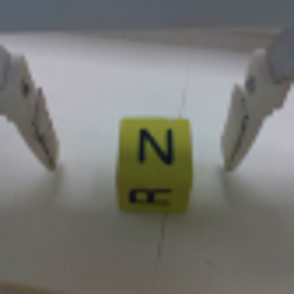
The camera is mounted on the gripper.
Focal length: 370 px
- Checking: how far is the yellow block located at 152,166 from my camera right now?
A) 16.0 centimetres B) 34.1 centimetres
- A
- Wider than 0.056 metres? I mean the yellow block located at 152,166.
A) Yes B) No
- B
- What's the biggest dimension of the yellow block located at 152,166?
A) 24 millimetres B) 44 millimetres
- B
